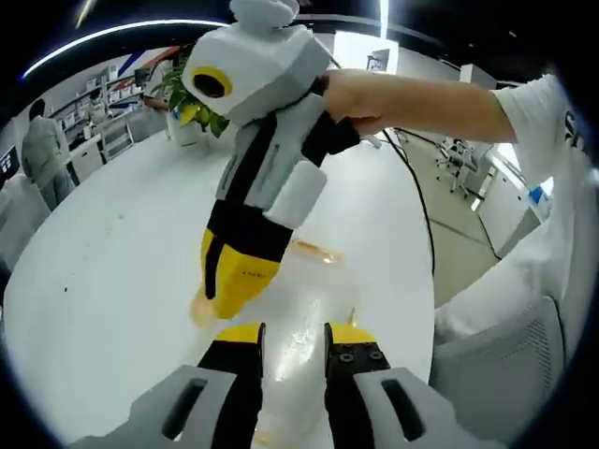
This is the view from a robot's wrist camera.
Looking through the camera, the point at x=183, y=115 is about 36.7 cm away.
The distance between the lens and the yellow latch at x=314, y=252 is 28.6 cm.
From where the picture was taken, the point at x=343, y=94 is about 9.4 cm away.
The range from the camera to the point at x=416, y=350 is 17.9 cm.
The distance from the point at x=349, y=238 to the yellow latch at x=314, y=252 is 6.5 cm.
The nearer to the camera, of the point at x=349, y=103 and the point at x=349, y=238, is the point at x=349, y=103.
